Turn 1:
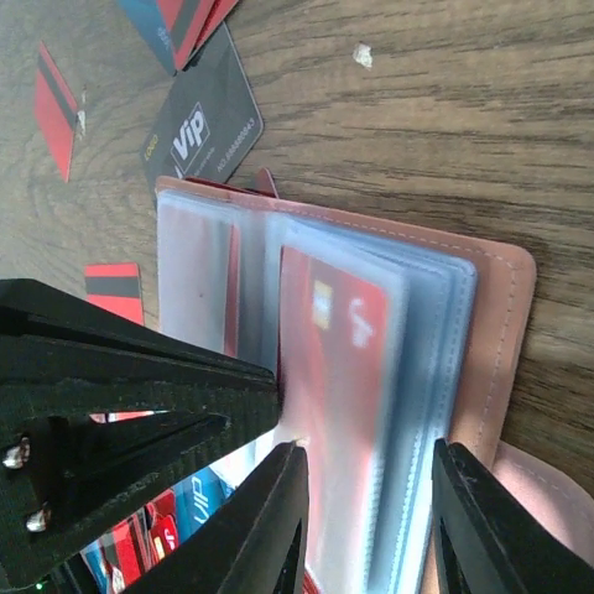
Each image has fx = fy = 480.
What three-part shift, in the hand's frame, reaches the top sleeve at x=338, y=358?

left by 0.007 m, up by 0.011 m, forward by 0.024 m

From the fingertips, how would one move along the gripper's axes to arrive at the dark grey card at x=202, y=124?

left by 0.062 m, up by 0.054 m, forward by 0.115 m

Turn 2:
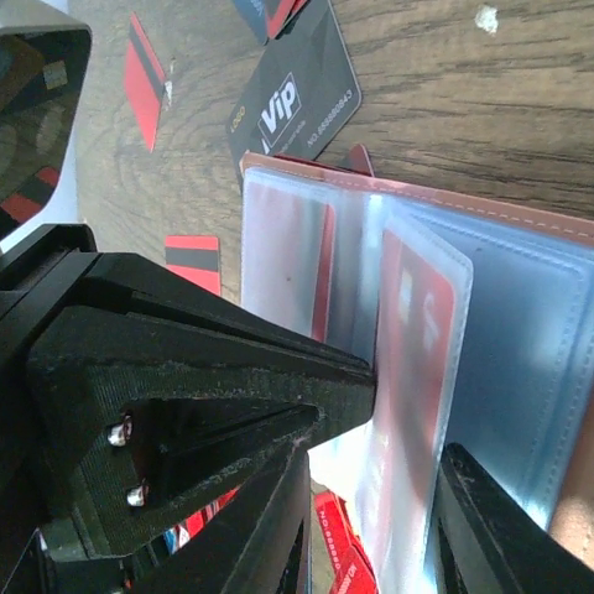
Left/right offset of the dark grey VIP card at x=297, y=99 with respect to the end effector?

left by 0.025 m

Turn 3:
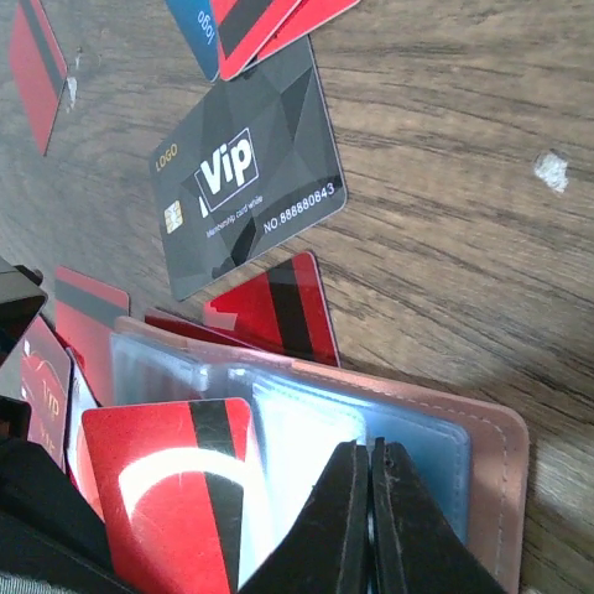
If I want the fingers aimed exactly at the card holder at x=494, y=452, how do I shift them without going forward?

right by 0.023 m, up by 0.008 m

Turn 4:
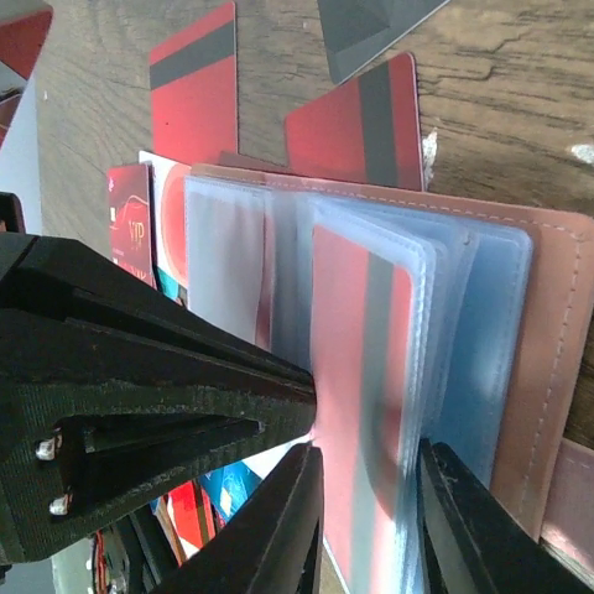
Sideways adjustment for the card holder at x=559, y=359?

right by 0.033 m

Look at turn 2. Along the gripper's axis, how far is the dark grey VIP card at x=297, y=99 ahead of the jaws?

0.109 m

